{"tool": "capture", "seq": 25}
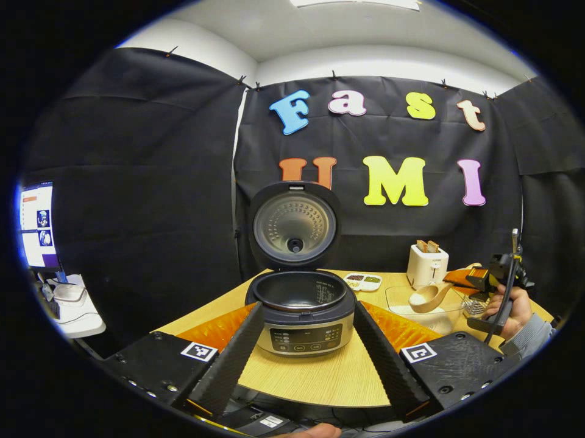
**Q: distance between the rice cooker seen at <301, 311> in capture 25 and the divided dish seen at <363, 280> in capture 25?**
49.9 cm

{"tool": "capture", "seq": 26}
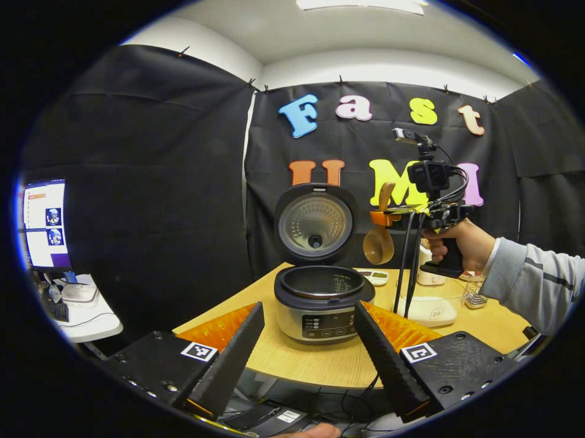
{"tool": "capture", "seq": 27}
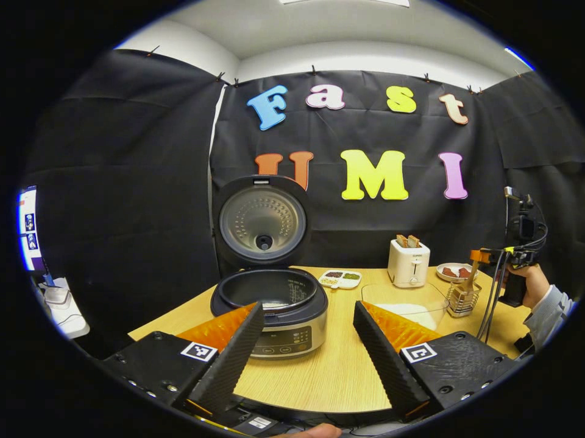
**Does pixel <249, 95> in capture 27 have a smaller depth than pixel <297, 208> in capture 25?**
No

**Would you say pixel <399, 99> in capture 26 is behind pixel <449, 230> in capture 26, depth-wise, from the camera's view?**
Yes

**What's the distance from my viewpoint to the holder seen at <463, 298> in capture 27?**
30.4 cm

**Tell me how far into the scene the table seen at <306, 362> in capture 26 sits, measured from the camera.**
28.4 cm

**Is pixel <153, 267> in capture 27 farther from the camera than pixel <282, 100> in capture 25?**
No

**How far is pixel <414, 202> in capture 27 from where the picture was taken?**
80.8 cm

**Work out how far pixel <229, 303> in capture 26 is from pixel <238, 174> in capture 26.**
83.6 cm

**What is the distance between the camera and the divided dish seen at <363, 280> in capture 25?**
70.0 cm

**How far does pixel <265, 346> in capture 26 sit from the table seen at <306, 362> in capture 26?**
10.2 cm

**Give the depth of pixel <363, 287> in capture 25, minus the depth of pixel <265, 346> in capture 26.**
28.1 cm

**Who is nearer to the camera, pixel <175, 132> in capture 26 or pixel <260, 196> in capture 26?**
Pixel <175, 132> in capture 26

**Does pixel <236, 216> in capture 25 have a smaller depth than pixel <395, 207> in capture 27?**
No

